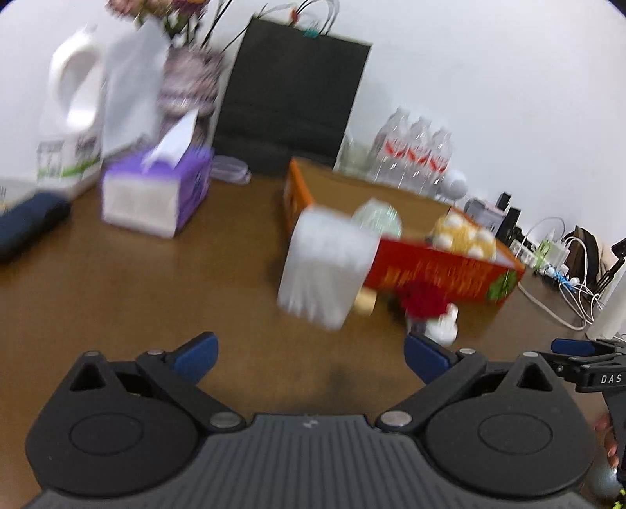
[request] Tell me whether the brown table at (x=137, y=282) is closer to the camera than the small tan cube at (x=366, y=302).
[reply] yep
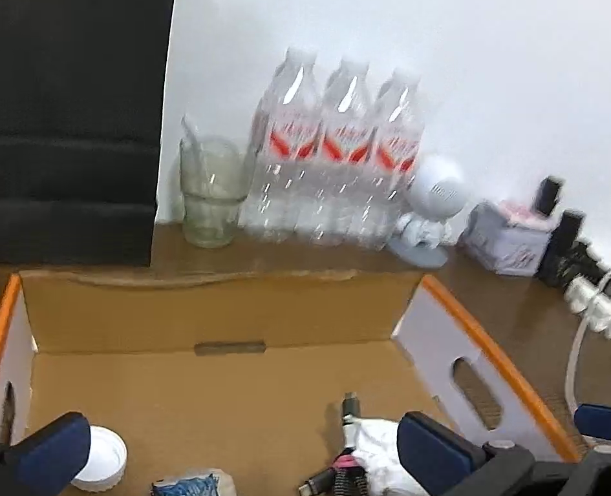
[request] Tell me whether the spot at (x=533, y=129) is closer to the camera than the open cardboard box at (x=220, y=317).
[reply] nope
